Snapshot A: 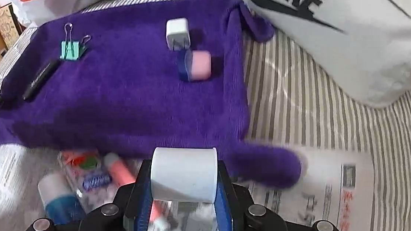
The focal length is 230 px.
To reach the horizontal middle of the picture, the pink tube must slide right.
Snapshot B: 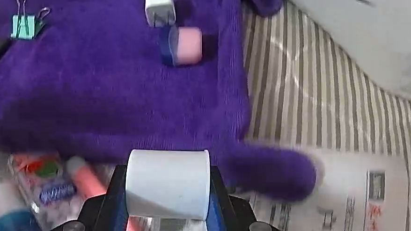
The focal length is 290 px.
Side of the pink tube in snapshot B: left.
